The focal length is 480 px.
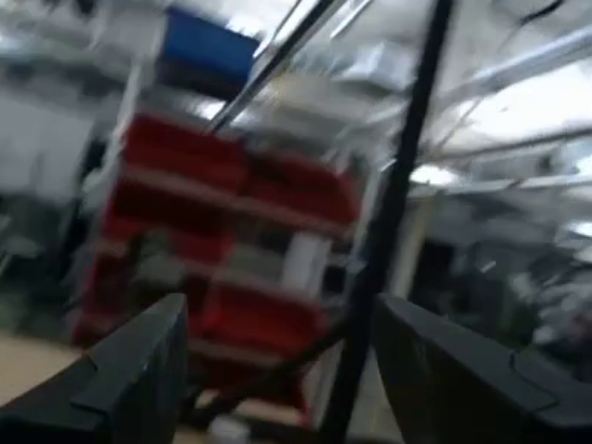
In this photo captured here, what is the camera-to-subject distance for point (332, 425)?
0.82 meters

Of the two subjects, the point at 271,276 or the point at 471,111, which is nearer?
the point at 271,276

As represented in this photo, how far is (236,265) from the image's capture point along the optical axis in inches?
90.13

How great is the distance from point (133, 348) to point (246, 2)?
3529 millimetres

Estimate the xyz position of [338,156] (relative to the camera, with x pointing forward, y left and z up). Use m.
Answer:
(4.102, -0.341, 0.552)

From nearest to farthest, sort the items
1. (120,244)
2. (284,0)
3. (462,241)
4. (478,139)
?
(120,244) → (284,0) → (478,139) → (462,241)

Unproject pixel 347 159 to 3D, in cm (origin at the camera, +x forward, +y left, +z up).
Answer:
(411.8, -41.6, 52.8)

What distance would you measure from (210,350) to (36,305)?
145.7 centimetres

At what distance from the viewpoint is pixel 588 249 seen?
4.66 meters

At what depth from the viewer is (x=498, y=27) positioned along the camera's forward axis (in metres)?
3.10

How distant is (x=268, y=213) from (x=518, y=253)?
3.37m

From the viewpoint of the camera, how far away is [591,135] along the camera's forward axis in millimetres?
3762

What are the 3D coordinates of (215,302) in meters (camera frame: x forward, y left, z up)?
(2.304, 0.396, -0.393)

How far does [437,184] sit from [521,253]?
995mm

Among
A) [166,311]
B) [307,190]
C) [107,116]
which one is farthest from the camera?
[107,116]

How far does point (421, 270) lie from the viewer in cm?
465.5

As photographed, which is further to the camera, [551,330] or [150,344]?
[551,330]

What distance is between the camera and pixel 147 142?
196.7cm

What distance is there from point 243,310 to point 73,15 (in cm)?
258.5

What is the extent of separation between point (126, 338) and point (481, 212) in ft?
16.48

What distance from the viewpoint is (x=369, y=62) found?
139.63 inches

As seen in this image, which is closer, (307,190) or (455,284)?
(307,190)

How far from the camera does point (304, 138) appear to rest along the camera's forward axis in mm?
4038
